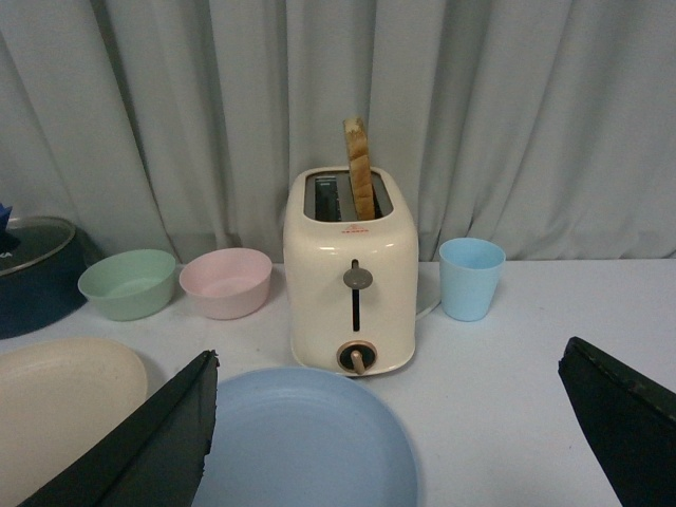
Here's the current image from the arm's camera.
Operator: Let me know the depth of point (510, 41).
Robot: 44.3 cm
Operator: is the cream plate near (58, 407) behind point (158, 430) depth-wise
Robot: Yep
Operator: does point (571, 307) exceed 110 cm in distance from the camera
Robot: Nope
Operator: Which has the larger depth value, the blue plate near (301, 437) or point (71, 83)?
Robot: Point (71, 83)
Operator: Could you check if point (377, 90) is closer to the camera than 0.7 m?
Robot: Yep
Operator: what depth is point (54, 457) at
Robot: 36.1 cm
